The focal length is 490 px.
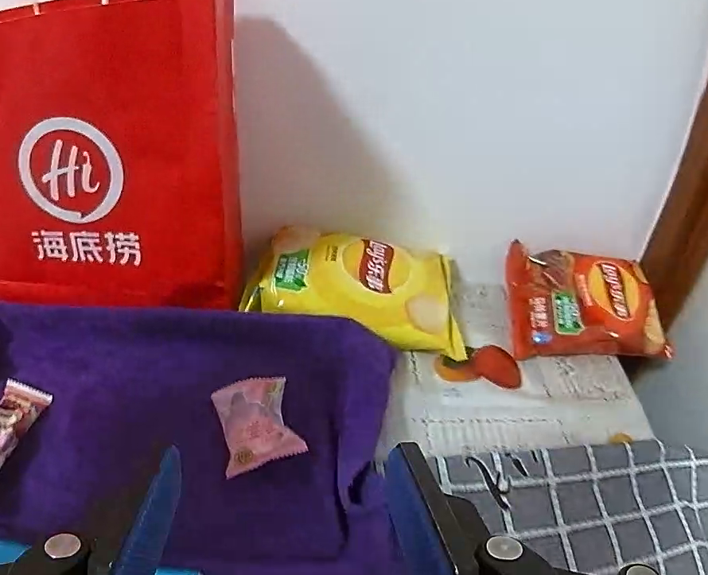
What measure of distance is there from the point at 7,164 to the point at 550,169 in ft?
1.545

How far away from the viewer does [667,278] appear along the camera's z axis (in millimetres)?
487

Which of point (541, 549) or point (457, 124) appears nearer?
point (541, 549)

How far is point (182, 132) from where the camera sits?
284 mm

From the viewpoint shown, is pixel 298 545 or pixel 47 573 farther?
pixel 298 545

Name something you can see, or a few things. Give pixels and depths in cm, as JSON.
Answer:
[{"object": "yellow chips bag", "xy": [353, 286], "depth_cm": 40.7}, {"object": "red paper bag", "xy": [90, 144], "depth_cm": 28.2}, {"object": "checked tablecloth", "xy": [551, 502], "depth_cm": 30.7}, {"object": "small pink candy packet", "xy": [254, 426], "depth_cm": 30.1}, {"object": "orange chips bag", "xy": [583, 304], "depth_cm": 44.4}, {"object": "purple cloth", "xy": [146, 390], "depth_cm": 33.7}]

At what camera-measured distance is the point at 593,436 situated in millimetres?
368

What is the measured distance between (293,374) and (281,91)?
0.233 m

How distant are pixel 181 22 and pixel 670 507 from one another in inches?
19.28

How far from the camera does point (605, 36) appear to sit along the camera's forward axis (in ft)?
1.197

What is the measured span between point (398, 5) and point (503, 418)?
340 mm

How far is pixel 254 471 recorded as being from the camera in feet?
0.968

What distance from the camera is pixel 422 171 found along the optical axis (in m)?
0.443

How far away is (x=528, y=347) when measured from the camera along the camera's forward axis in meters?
0.428

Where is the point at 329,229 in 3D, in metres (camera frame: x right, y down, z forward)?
(-0.023, -0.056, 0.470)

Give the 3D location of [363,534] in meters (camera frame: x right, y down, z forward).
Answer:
(0.008, 0.136, 0.247)

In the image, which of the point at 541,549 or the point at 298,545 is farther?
the point at 541,549

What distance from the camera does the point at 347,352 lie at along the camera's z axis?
14.17 inches
